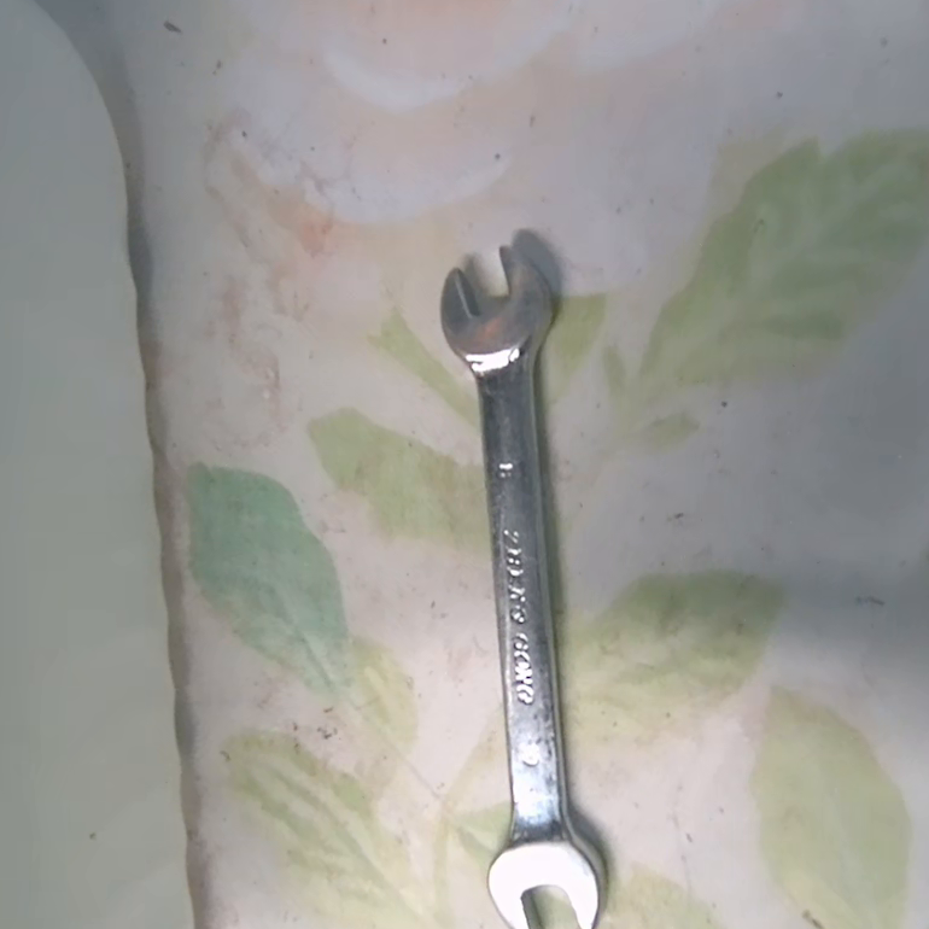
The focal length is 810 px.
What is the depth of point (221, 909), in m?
0.187
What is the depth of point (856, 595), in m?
0.140
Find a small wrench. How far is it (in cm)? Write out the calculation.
Pixel: (495, 337)
Opposite edges: (497, 303), (546, 886)
Span in pixels = √((546 - 497)² + (886 - 303)²) = 585 px
True span ≈ 10.5 cm
Distance = focal length · true span / span in pixels = 810 · 10.5 / 585 = 14.5 cm
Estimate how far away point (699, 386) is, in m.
0.143
